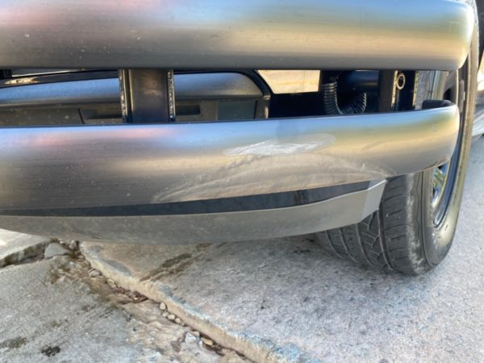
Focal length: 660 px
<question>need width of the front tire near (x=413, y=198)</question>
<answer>roughly 0.23 m</answer>
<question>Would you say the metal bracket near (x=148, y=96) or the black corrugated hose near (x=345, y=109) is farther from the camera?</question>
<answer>the black corrugated hose</answer>
